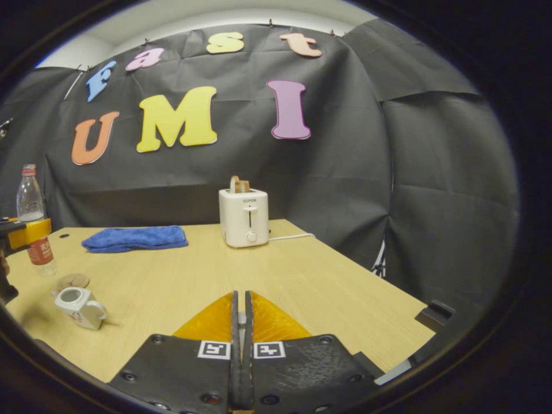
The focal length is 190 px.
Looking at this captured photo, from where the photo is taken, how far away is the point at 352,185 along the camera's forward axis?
2.425 feet

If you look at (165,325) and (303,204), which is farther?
(303,204)

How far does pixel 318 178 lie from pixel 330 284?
51.8 cm

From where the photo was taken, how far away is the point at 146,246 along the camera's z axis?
0.432 meters

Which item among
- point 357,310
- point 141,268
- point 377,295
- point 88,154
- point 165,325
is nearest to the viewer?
point 165,325

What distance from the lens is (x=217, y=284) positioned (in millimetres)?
303

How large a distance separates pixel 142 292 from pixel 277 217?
24.02 inches

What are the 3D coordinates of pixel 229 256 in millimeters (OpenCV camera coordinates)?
(-112, 135, 437)

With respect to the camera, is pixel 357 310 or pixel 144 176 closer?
pixel 357 310

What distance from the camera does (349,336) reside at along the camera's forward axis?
17.4 centimetres

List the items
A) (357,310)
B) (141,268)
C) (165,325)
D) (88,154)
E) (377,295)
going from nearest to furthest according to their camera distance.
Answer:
(165,325), (357,310), (377,295), (141,268), (88,154)

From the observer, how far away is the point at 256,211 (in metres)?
0.495

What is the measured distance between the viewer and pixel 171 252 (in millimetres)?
432

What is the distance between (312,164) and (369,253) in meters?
0.534

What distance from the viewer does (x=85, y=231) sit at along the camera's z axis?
0.503 meters

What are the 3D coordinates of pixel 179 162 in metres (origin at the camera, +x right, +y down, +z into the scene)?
(-0.359, -0.204, 0.642)

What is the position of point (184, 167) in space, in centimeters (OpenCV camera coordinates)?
(-33.9, -18.2, 64.8)

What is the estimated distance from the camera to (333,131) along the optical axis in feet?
2.258

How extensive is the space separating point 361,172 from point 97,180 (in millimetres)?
1141

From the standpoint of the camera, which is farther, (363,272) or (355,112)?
(355,112)

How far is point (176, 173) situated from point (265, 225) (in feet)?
1.391

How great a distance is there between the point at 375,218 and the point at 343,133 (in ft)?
1.383

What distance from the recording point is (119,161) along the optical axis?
1.899 ft
